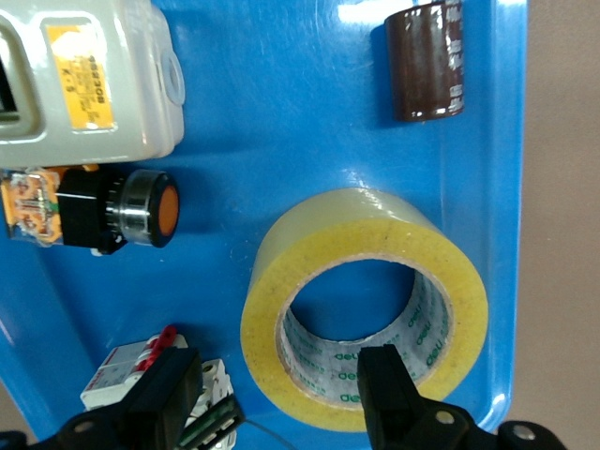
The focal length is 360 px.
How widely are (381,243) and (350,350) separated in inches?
3.73

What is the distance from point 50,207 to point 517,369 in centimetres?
27.9

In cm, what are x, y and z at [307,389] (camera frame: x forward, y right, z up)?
(17.5, 0.2, -7.7)

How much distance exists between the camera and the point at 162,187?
15.8 cm

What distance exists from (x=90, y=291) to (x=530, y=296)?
254 millimetres

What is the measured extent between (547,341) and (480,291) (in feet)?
0.389

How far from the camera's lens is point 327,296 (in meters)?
0.208

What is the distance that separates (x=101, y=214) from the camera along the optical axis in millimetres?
153

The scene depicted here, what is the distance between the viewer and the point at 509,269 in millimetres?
170

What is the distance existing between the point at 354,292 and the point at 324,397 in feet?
0.193

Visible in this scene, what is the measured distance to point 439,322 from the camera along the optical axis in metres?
0.172

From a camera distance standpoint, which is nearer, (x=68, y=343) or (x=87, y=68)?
(x=87, y=68)

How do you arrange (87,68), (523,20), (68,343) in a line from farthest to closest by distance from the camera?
(68,343) → (523,20) → (87,68)

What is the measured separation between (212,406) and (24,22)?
0.188 meters

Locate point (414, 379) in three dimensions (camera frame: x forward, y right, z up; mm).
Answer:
(177, 55, -73)

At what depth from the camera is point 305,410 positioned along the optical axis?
17.5 cm

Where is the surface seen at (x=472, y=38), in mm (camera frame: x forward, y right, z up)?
(144, 68, 76)

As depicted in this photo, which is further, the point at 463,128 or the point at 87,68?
the point at 463,128

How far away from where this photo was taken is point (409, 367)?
184 mm

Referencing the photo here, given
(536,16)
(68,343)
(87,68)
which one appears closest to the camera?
(87,68)

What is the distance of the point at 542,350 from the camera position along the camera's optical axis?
0.754 feet

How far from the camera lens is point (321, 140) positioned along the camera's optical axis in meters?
0.175
